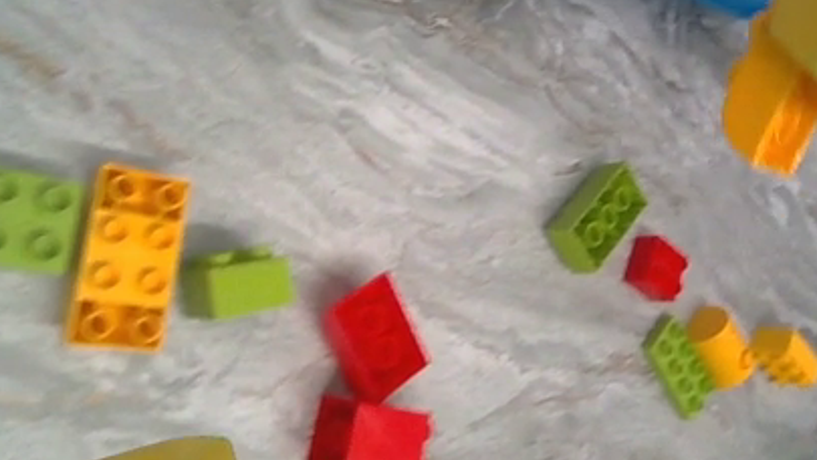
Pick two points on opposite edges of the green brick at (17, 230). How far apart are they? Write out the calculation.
Actual span ~ 3.1 cm
Edges: (11, 267), (28, 172)
Span in the image = sqrt((28 - 11)**2 + (267 - 172)**2) = 97 px
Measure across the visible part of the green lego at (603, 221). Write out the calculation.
Actual span ~ 3.9 cm
Edges: (573, 196), (623, 238)
Span in the image = sqrt((623 - 573)**2 + (238 - 196)**2) = 65 px
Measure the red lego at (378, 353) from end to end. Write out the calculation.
Actual span ~ 4.8 cm
Edges: (351, 293), (396, 391)
Span in the image = sqrt((396 - 351)**2 + (391 - 293)**2) = 108 px
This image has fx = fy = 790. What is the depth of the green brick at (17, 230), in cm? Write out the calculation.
Distance = focal length * actual span / span in the image = 790 * 3.1 / 97 = 25.2 cm
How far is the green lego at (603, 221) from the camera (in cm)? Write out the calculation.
Distance = focal length * actual span / span in the image = 790 * 3.9 / 65 = 47.4 cm
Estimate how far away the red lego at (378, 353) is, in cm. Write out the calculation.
Distance = focal length * actual span / span in the image = 790 * 4.8 / 108 = 35.1 cm
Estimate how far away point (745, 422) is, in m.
0.565
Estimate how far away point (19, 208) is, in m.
0.257
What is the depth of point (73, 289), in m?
0.282
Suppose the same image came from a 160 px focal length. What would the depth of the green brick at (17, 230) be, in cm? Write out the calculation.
Distance = focal length * actual span / span in the image = 160 * 3.1 / 97 = 5.1 cm
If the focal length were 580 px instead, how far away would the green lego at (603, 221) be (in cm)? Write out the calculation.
Distance = focal length * actual span / span in the image = 580 * 3.9 / 65 = 34.8 cm
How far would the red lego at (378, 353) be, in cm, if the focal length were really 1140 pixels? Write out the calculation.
Distance = focal length * actual span / span in the image = 1140 * 4.8 / 108 = 50.7 cm
